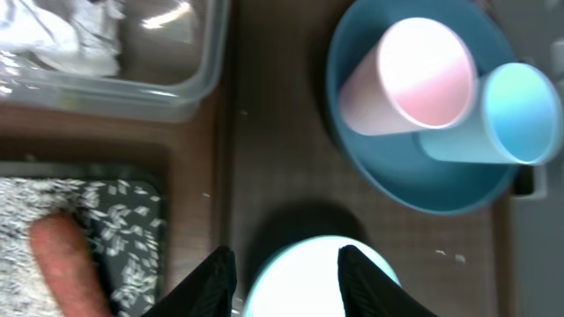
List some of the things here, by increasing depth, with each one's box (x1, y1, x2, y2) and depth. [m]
- brown sausage: [30, 213, 112, 317], 0.171 m
- black patterned tray: [0, 162, 167, 317], 0.206 m
- pink cup: [339, 18, 477, 136], 0.226 m
- clear plastic container: [0, 0, 229, 122], 0.228 m
- light blue cup: [419, 63, 563, 165], 0.239 m
- blue plate: [326, 0, 517, 215], 0.272 m

